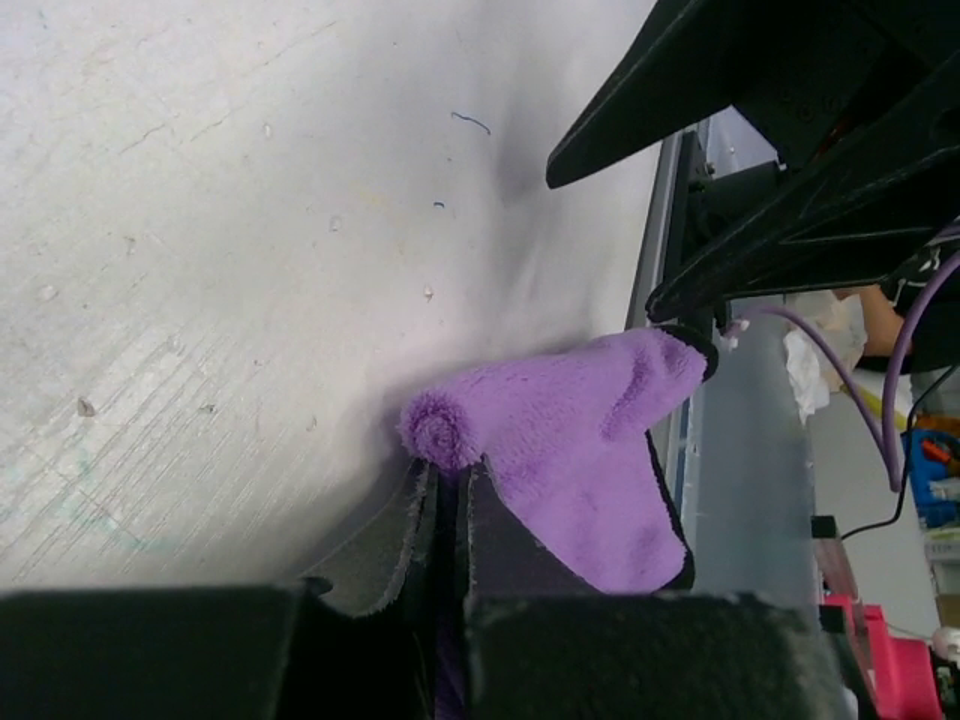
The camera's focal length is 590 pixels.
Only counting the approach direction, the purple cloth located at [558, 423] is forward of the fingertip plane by 1.5 cm.
